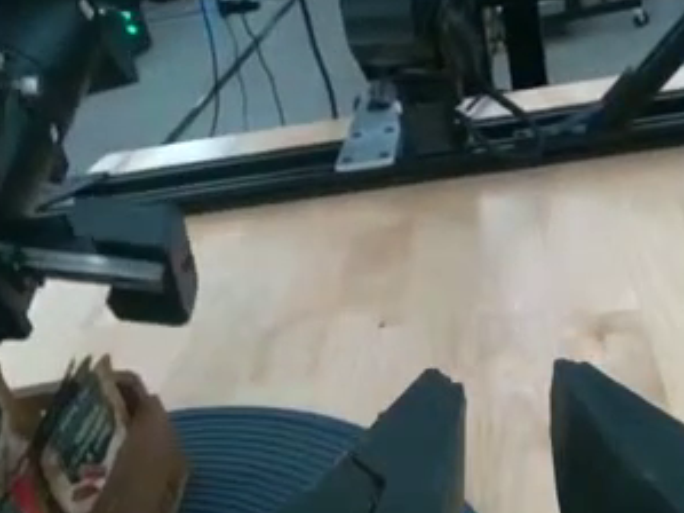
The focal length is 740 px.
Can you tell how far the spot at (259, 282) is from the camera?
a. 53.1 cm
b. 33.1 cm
a
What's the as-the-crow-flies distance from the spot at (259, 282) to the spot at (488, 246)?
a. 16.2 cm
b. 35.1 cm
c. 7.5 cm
a
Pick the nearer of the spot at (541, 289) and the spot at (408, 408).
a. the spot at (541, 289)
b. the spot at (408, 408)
b
